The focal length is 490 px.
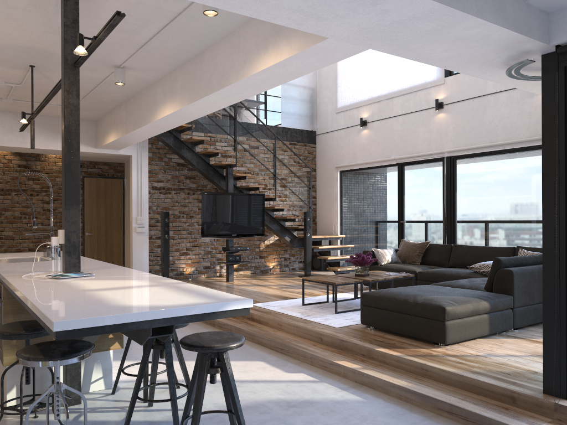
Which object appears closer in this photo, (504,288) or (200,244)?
(504,288)

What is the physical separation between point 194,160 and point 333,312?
409 centimetres

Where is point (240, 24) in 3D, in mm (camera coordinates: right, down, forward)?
(-356, -1606, 4021)

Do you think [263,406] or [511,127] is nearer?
[263,406]

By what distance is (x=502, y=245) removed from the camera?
23.3ft

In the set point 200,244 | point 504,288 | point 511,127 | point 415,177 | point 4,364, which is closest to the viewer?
point 4,364

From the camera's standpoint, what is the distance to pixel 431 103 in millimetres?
8009

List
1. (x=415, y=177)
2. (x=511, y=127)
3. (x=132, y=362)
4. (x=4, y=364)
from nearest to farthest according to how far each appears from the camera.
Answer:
(x=4, y=364), (x=132, y=362), (x=511, y=127), (x=415, y=177)

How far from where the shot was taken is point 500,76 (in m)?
3.42

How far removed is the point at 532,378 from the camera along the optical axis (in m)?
3.25

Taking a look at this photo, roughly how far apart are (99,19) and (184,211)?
16.7 feet

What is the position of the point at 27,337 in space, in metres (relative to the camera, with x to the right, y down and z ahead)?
(-1.47, 0.68, 2.82)

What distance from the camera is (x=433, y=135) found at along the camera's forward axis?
7.98 meters

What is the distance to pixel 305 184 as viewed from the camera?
9084 mm

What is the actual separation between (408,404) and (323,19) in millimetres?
2515

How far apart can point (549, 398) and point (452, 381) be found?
0.65m

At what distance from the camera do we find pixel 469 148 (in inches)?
291

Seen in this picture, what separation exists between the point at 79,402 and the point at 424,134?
661 centimetres

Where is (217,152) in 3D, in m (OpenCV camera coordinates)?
(-1.10, -1.13, 8.21)

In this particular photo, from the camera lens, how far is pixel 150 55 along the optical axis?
4764 mm

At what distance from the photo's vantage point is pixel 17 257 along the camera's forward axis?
189 inches

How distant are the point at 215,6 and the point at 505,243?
20.0ft

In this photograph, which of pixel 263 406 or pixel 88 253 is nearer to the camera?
pixel 263 406
